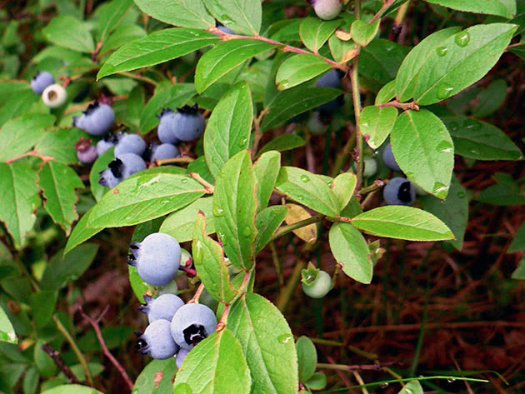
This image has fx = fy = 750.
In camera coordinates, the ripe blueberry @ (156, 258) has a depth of 13.2cm.
